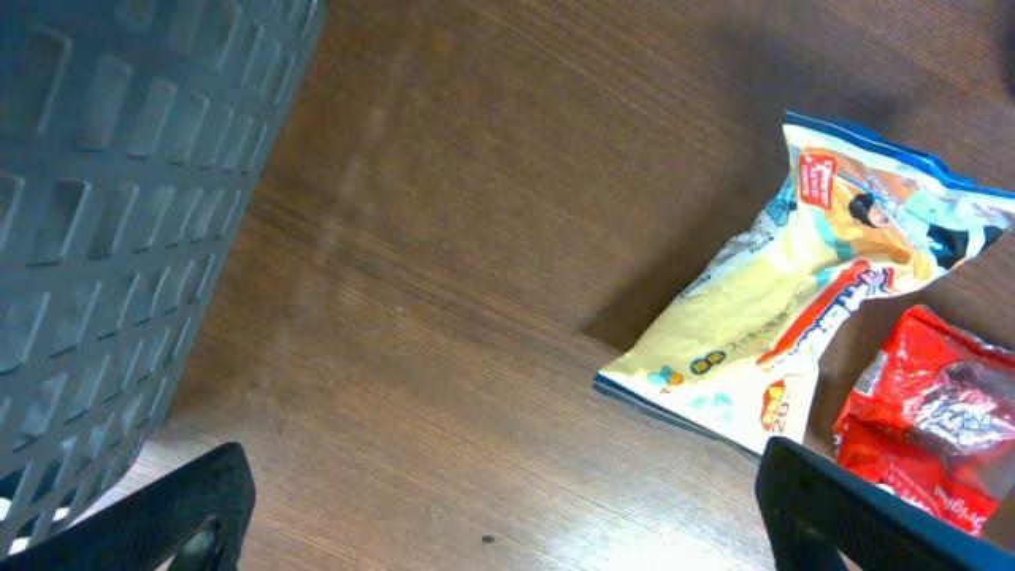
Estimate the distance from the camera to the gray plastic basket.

16.3 centimeters.

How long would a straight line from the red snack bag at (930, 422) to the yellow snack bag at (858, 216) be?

15.0 centimeters.

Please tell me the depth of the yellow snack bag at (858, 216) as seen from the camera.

23.8 centimeters.

